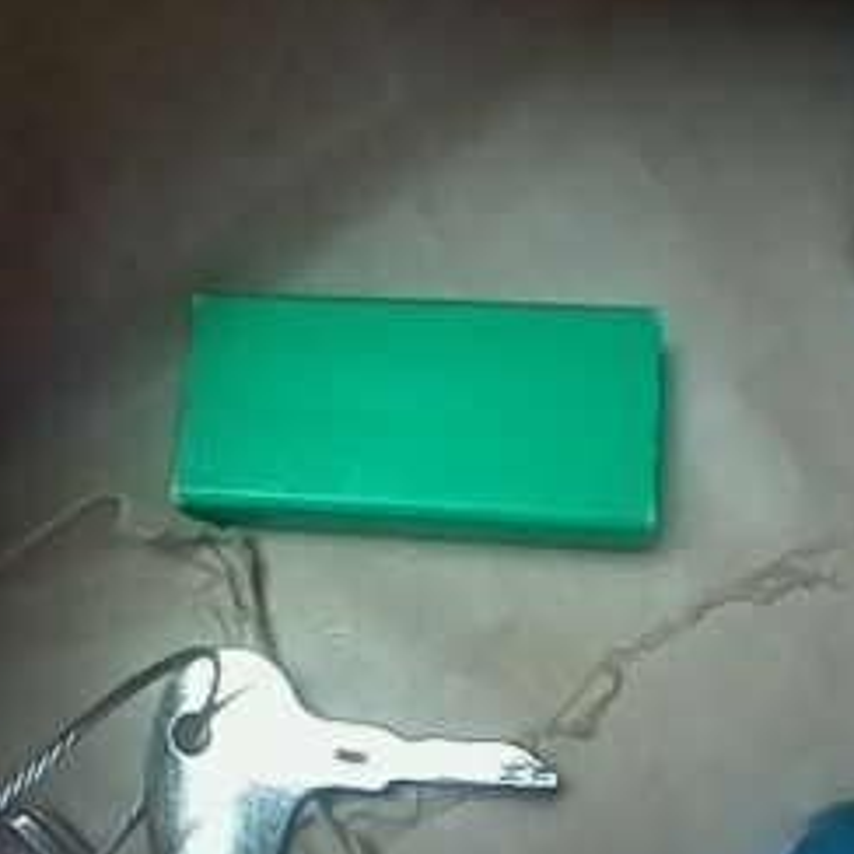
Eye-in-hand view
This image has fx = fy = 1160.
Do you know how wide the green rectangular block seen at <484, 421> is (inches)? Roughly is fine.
1in wide.
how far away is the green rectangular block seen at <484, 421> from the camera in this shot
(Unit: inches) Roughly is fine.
I'd estimate 6in.
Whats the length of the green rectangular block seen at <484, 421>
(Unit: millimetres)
Roughly 60mm at its longest.
